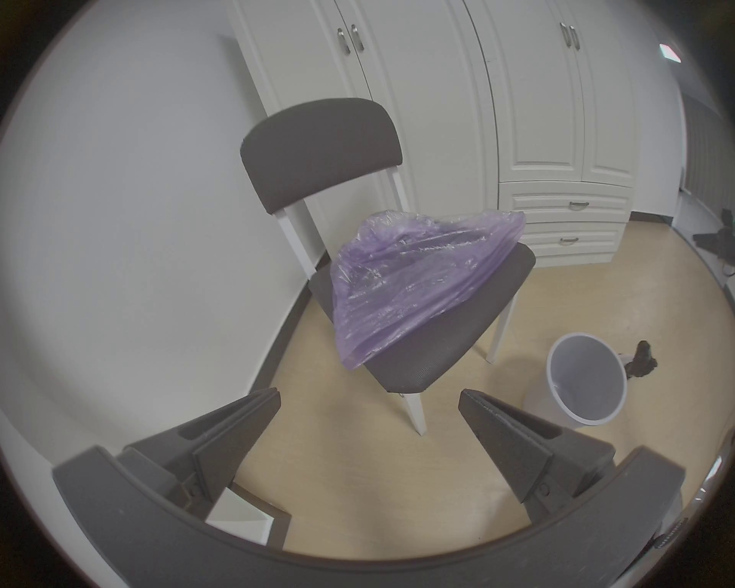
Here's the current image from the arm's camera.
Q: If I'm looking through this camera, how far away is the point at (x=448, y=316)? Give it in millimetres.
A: 265
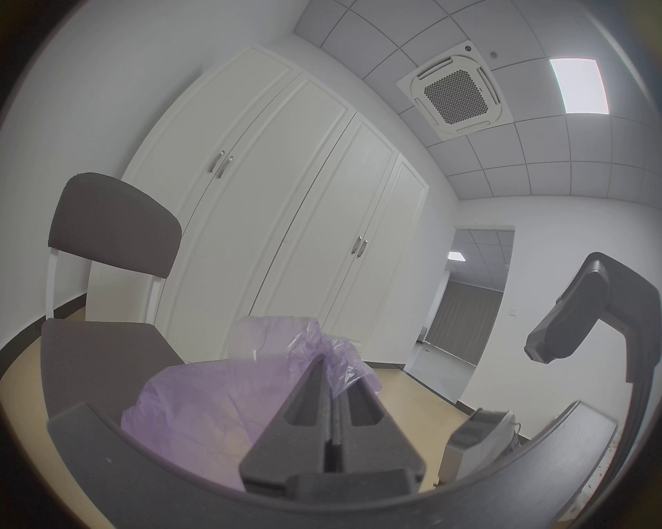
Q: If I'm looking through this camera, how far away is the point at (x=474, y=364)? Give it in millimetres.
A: 4228
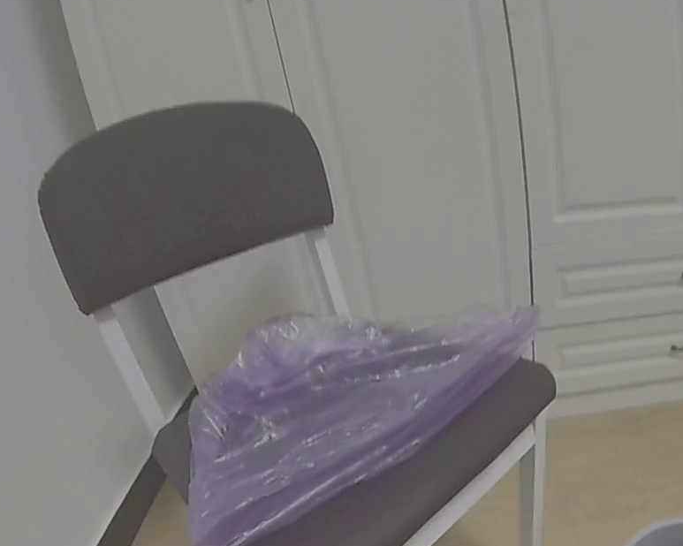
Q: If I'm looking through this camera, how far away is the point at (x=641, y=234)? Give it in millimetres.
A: 848
